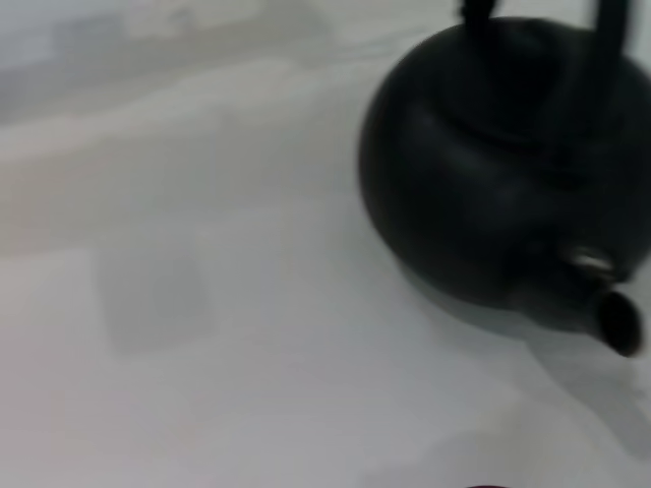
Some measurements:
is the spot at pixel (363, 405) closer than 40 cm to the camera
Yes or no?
Yes
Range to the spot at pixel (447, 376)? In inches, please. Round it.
Approx. 9 in
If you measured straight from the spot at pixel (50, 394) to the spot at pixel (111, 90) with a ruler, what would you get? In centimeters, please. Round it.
Approx. 18 cm
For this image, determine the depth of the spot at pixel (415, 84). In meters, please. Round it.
Approx. 0.23 m
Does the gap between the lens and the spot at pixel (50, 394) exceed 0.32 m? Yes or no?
No
